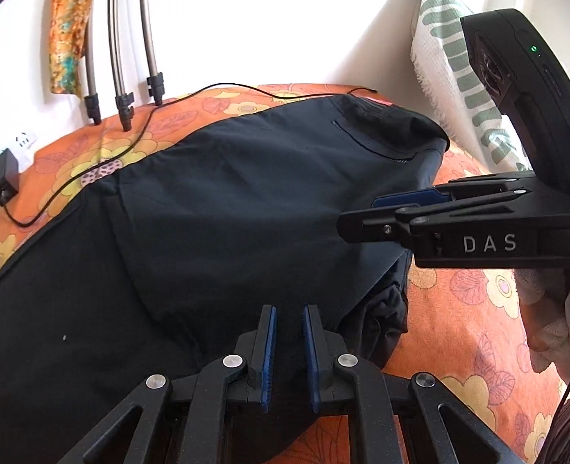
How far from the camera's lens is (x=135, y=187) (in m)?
0.179

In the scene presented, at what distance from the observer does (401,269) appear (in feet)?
0.496

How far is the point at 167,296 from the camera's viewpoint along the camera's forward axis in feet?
0.412

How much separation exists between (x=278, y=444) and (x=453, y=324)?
0.145 m

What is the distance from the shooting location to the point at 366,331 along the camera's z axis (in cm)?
12.7

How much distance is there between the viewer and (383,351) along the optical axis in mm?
125

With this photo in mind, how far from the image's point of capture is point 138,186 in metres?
0.180

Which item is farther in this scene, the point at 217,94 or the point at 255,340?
the point at 217,94

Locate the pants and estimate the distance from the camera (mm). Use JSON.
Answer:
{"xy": [212, 221], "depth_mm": 165}

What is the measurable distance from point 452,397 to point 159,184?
22.0cm

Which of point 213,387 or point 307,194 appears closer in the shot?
point 213,387

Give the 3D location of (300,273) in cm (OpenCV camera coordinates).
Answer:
(0.9, 2.5, 15.0)

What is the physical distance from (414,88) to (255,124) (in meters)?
0.678

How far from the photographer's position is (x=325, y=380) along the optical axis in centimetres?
7.1

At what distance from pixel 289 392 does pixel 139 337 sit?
87mm

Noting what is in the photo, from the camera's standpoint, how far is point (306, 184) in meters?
0.215

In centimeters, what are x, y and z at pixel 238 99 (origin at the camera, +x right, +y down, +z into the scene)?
(-7.5, -21.3, 35.8)

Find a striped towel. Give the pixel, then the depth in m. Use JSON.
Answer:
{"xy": [446, 57], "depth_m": 0.366}
